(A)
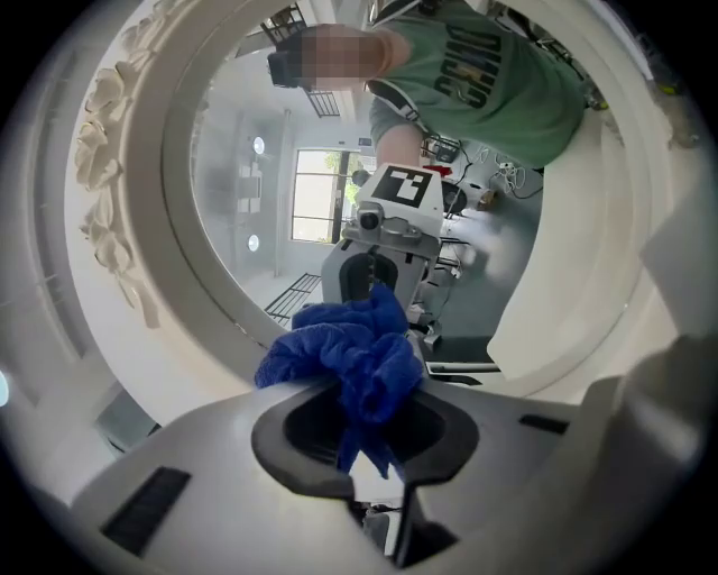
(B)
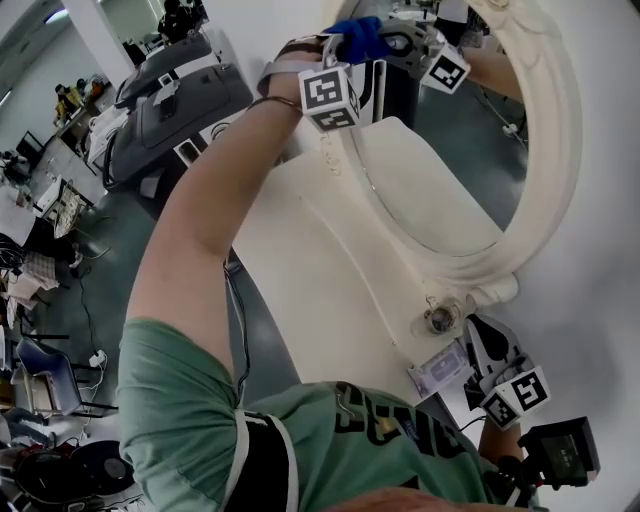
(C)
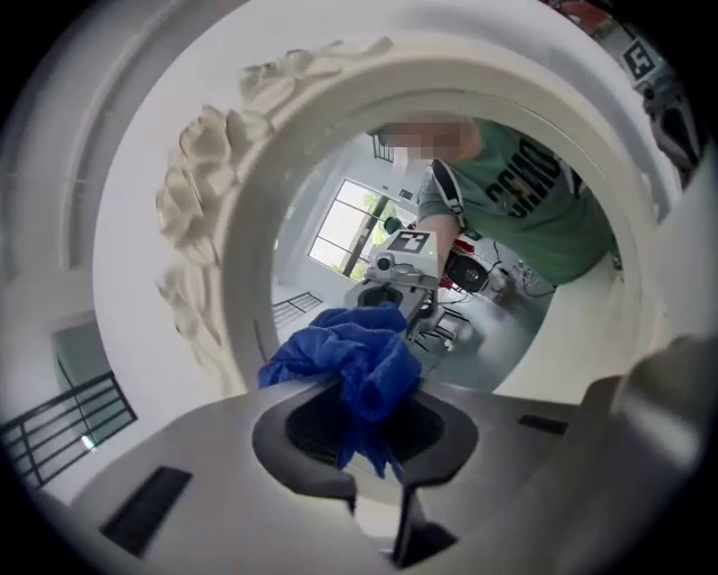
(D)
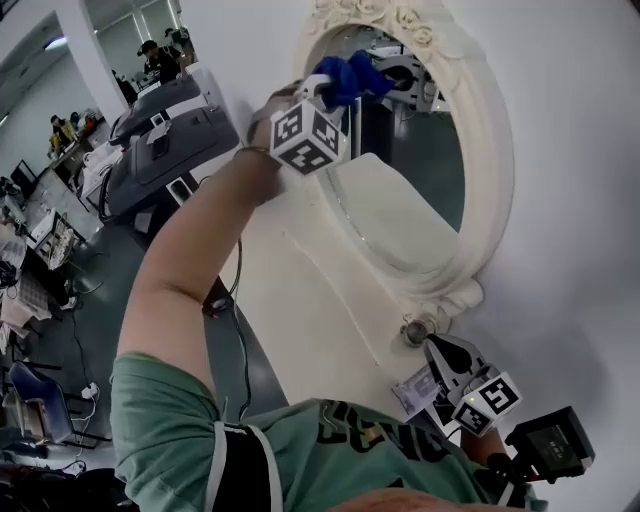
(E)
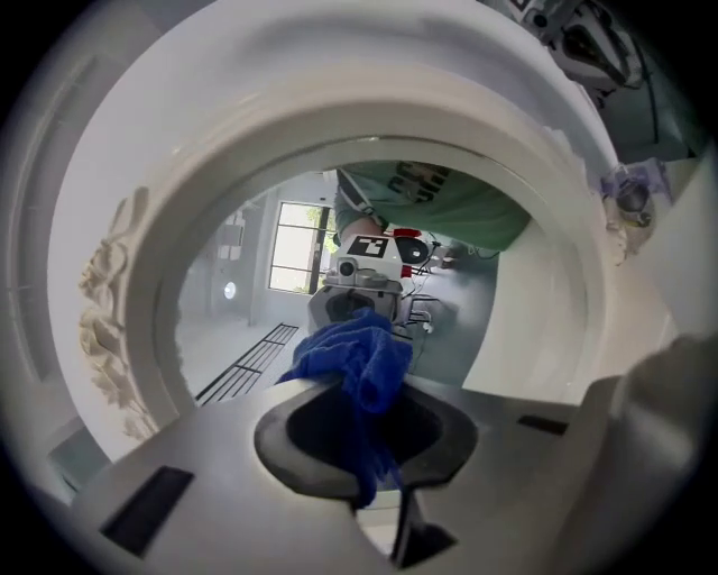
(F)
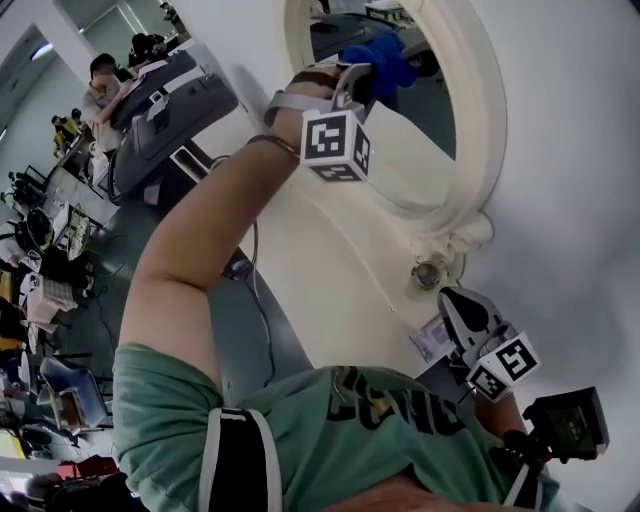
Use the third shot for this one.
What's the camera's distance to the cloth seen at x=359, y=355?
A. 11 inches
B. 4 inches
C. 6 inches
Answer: B
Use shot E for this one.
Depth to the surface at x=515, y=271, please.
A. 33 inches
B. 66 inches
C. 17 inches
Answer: C
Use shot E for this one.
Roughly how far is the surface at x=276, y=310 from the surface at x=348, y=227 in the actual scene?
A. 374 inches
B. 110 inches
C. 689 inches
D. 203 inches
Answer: D
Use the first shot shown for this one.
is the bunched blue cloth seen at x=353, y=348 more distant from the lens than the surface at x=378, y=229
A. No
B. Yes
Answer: A
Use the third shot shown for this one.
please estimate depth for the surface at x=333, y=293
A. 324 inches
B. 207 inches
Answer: B
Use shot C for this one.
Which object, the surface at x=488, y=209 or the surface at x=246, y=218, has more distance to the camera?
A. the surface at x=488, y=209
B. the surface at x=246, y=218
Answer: A
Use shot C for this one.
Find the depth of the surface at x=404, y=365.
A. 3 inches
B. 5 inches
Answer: A
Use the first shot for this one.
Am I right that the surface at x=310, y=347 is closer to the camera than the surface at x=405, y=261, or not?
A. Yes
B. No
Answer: A
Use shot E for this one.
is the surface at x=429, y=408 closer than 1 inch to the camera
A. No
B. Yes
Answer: A
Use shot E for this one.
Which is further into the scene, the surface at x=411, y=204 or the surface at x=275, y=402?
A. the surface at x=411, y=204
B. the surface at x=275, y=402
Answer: A
